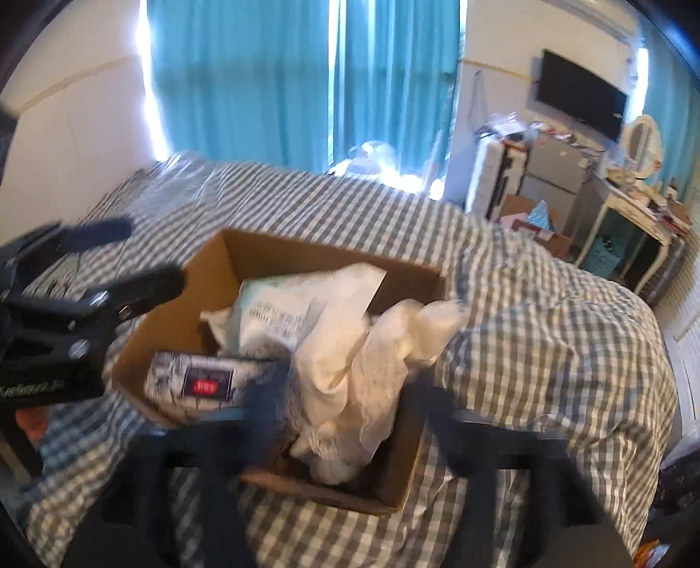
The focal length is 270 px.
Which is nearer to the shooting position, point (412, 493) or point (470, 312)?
point (412, 493)

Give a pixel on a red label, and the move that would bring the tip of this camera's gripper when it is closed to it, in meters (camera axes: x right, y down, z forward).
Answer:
[204, 384], offset (-0.103, 0.028, 0.033)

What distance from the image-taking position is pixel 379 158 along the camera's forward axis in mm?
1710

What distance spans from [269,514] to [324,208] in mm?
423

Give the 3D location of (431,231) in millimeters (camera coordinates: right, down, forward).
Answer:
(124, -93, 386)

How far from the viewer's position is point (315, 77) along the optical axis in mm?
1421

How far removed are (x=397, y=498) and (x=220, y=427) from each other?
3.95 inches

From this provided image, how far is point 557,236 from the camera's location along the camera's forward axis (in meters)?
1.109

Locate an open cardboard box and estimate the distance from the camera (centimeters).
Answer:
(263, 254), 25.6 centimeters

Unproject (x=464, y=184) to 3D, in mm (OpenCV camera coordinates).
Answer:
(896, -845, 1837)

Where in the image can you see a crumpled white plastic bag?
[350,349]

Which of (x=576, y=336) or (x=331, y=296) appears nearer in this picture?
(x=331, y=296)

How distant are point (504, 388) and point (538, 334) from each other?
0.245ft

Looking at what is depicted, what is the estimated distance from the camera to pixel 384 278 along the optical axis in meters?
0.238

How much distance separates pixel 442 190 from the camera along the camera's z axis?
1981 millimetres

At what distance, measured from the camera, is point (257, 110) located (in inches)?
45.79

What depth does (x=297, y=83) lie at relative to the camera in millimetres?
1309

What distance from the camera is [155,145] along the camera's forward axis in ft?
2.307

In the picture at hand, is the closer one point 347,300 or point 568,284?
point 347,300

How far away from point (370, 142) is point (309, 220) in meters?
1.901
